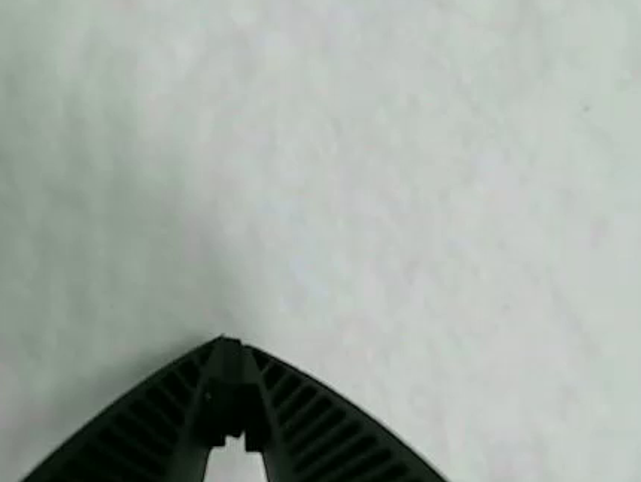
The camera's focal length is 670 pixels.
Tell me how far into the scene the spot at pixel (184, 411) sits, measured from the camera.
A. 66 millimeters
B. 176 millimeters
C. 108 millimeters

C

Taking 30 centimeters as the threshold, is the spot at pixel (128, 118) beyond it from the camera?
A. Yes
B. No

B

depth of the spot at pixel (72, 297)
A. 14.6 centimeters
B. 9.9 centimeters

A

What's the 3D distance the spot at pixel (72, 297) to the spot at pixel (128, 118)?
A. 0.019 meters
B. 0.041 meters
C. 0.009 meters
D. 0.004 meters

B

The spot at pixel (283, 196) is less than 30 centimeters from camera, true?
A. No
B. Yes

B

